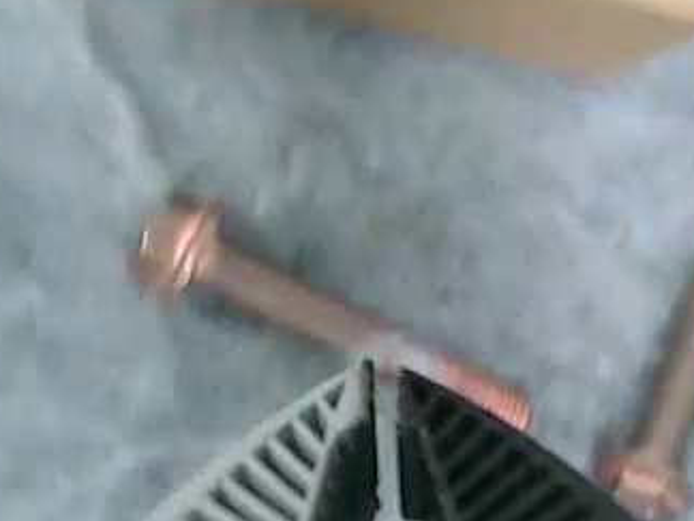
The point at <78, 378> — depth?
About 6.9 inches
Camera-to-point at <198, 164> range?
About 7.3 inches
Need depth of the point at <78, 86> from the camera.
About 7.3 inches
